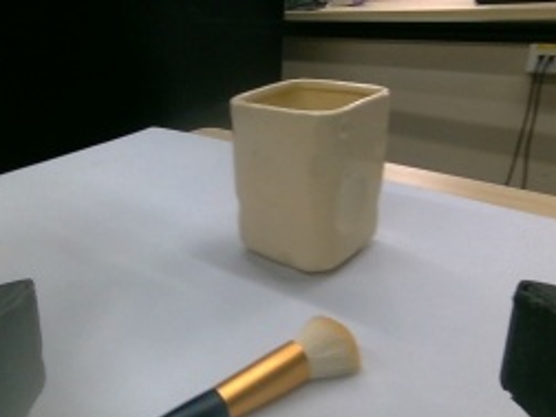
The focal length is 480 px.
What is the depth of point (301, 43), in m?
1.636
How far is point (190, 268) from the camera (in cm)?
34.5
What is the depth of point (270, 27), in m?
1.305
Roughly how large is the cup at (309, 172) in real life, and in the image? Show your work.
Actual span ≈ 13.8 cm
Endpoints: (309, 80), (309, 272)
Apparent span = 272 - 80 = 192 px
